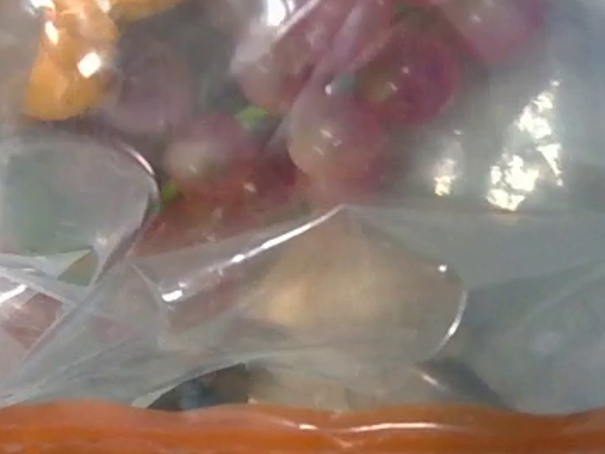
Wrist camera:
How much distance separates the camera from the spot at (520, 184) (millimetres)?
143
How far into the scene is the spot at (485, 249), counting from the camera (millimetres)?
147
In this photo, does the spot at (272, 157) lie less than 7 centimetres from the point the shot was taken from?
no
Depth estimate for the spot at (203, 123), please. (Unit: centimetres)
13.3
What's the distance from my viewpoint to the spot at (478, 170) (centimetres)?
14.4
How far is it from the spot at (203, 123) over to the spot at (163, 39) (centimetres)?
1.6
